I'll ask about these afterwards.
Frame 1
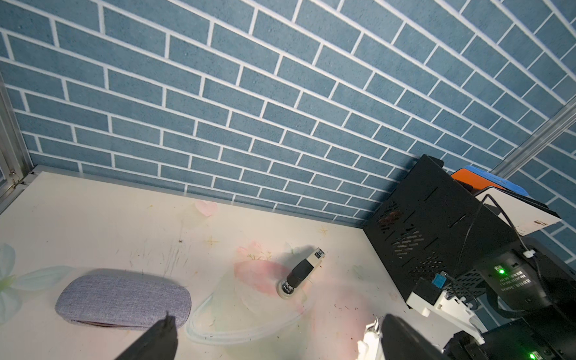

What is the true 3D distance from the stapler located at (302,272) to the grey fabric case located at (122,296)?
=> 11.3 inches
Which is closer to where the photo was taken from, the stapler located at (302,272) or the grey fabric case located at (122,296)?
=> the grey fabric case
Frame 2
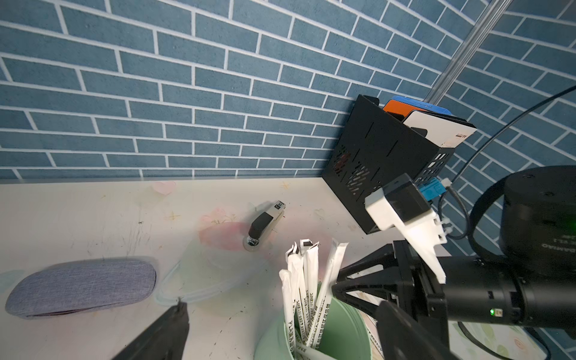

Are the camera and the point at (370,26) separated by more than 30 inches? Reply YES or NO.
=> NO
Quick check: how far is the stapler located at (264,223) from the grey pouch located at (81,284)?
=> 11.6 inches
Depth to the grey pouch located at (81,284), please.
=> 11.4 inches
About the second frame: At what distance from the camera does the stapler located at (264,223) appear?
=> 16.8 inches
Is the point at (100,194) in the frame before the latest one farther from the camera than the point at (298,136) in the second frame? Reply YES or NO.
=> NO
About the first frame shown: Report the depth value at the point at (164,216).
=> 17.4 inches
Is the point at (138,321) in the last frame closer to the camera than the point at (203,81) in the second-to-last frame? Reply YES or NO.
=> YES
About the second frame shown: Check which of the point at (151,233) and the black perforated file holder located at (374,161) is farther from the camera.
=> the black perforated file holder located at (374,161)
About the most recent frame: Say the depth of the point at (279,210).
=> 19.0 inches
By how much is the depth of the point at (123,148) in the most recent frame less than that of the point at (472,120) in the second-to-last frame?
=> 4.9 inches
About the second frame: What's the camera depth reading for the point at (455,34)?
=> 22.2 inches
